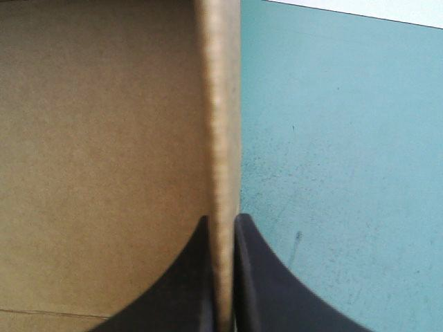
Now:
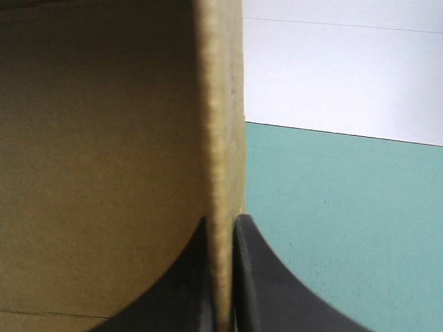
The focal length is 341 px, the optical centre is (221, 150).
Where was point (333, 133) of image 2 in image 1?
[357, 14]
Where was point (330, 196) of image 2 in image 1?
[337, 81]
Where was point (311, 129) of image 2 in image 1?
[332, 9]
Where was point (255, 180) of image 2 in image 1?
[261, 62]
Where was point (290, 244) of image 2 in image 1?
[285, 125]
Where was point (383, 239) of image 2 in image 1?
[384, 126]
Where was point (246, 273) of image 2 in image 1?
on the gripper
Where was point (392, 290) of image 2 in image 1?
[380, 173]
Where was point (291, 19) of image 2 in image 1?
out of view
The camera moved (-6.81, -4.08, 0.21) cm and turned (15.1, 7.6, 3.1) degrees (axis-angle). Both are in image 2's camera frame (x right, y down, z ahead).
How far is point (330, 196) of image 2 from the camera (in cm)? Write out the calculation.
In image 1: (337, 81)
Lens distortion: small
With the camera's turn undone = (337, 81) rotated by (-15.1, -7.6, -3.1) degrees = (285, 168)
Shift in x = 285 - 330 = -45 px
Pixels from centre = 285 - 221 = 64 px
Depth = (focal length * move right - pixels from centre * move ahead) / shift = (341 * (-6.81) - 64 * 0.21) / (-45) = (-2322.21 - 13.44) / (-45) = -2335.65 / (-45) = 51.9 cm
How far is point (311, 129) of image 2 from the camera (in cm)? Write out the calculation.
In image 1: (332, 9)
Lens distortion: small
With the camera's turn undone = (332, 9) rotated by (-15.1, -7.6, -3.1) degrees = (273, 105)
Shift in x = 273 - 311 = -38 px
Pixels from centre = 273 - 221 = 52 px
Depth = (focal length * move right - pixels from centre * move ahead) / shift = (341 * (-6.81) - 52 * 0.21) / (-38) = (-2322.21 - 10.92) / (-38) = -2333.13 / (-38) = 61.4 cm
